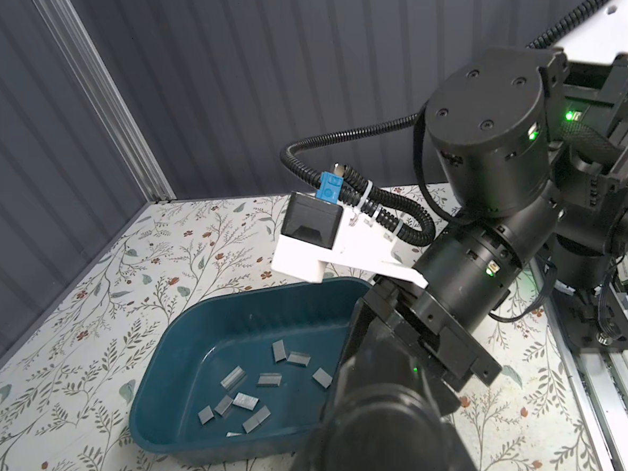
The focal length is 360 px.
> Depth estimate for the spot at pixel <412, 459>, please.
It's roughly 6.6 centimetres from the lens.
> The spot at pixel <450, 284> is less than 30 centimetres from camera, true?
yes
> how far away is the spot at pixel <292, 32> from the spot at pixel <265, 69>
Roughly 8.2 centimetres in a straight line.
